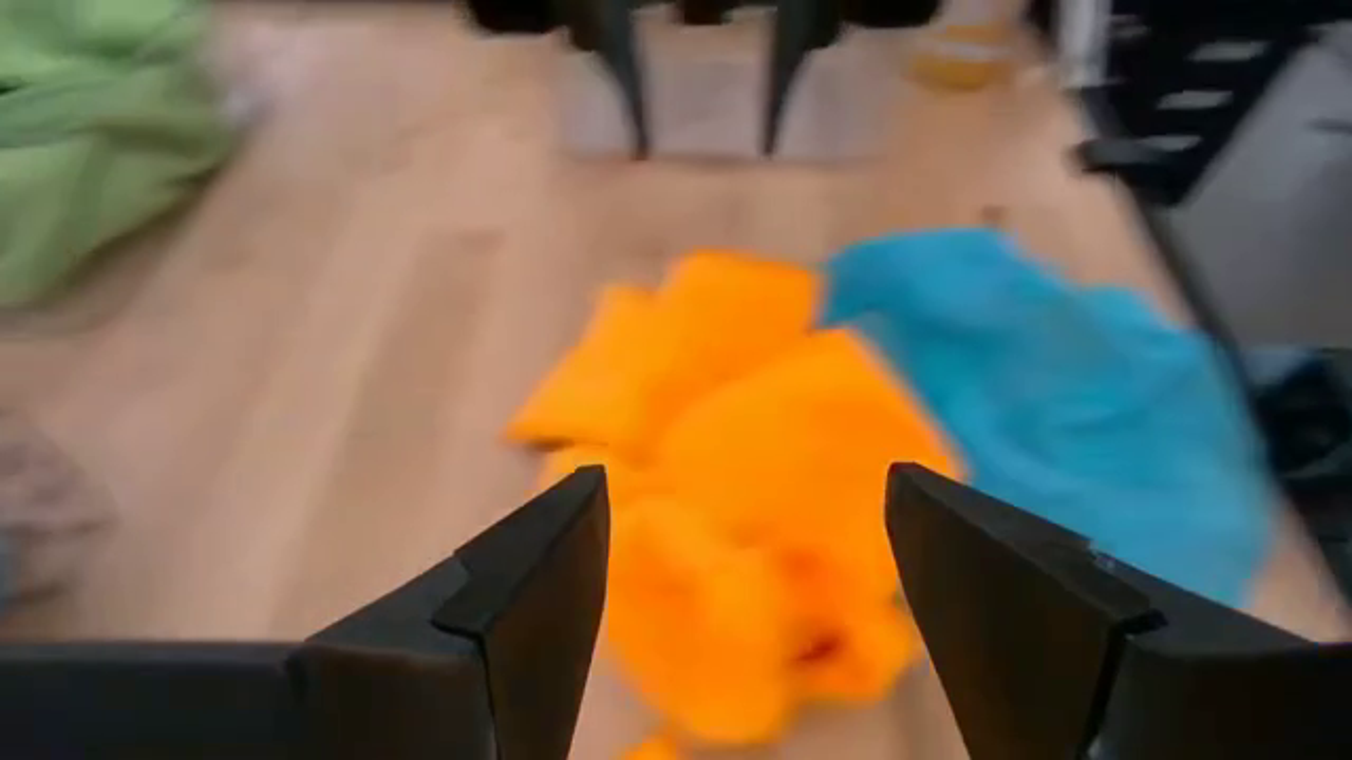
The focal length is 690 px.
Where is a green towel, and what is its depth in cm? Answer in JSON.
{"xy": [115, 129], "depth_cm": 37.6}
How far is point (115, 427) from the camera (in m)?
0.320
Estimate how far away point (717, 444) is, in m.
0.255
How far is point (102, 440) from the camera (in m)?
0.316
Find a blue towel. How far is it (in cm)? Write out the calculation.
Pixel: (1082, 400)
Endpoints: (829, 276), (1275, 503)
Apparent size = sqrt((1275 - 829)^2 + (503 - 276)^2) = 500 px
Real size: about 21.7 cm
Distance from the camera = focal length * real size / apparent size = 690 * 21.7 / 500 = 29.9 cm
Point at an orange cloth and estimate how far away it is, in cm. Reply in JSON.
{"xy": [740, 412], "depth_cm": 25.8}
